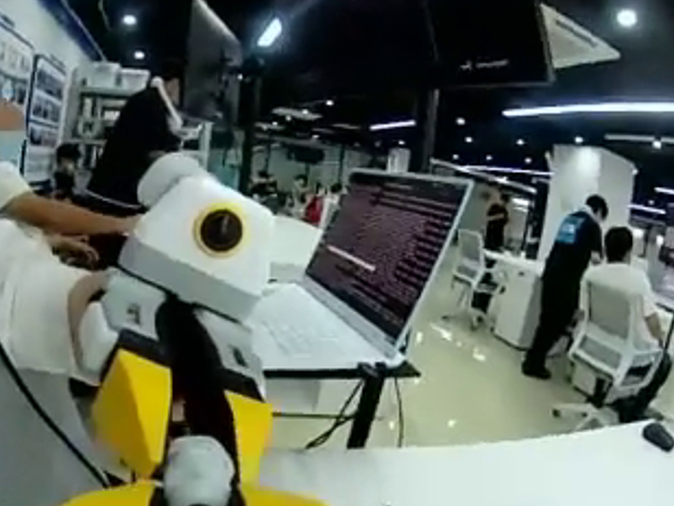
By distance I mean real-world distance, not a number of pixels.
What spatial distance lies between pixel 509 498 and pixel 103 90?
4.202 meters

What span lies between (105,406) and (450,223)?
0.497 m

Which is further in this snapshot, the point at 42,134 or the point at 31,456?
the point at 42,134

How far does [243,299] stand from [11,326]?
0.154m

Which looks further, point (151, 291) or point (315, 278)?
point (315, 278)

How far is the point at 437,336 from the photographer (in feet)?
12.549

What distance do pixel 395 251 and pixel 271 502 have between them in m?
0.563

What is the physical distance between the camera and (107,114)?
3.724 metres

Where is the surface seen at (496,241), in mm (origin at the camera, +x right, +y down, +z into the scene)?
(1835, -156, 5036)

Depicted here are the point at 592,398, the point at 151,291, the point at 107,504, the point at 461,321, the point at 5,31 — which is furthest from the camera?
the point at 461,321

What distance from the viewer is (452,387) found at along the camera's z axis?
2.803 metres

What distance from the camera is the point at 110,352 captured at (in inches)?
6.10

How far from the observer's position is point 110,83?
3.594 meters

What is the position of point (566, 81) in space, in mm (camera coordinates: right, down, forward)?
(2375, -1664, 3946)

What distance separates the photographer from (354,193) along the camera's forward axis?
0.821 meters

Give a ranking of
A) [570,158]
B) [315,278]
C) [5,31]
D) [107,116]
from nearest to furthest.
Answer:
1. [315,278]
2. [5,31]
3. [107,116]
4. [570,158]

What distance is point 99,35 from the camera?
356.8cm

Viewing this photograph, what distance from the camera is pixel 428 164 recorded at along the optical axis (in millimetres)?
692

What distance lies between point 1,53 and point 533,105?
16.323 ft

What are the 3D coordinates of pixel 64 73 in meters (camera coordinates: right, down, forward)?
(-2.106, -1.540, 3.060)

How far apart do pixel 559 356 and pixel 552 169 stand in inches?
119.83

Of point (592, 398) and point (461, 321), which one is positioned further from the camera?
point (461, 321)

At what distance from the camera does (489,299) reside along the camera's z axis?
4378 millimetres
